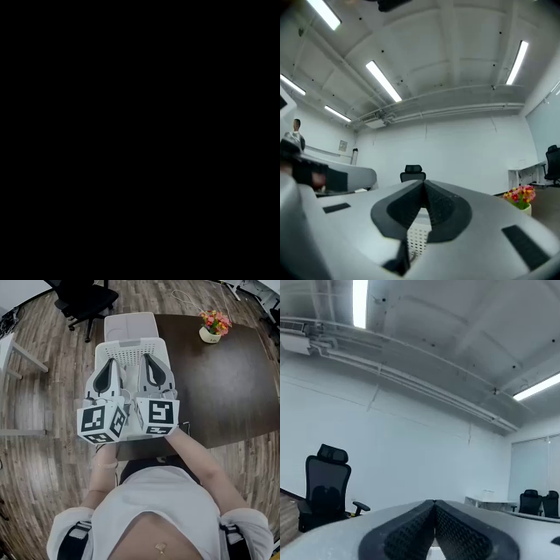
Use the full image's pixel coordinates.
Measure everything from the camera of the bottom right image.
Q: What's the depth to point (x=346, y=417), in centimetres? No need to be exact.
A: Its depth is about 246 centimetres.
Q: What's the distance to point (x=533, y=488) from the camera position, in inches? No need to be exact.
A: Point (x=533, y=488) sits about 83 inches away.
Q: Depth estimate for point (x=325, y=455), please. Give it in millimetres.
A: Close to 1199 millimetres.
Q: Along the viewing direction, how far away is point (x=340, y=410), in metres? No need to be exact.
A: About 2.47 metres from the camera.
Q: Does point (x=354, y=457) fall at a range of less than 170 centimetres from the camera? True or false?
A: false
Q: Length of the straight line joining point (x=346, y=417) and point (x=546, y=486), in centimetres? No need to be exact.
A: The distance is about 438 centimetres.
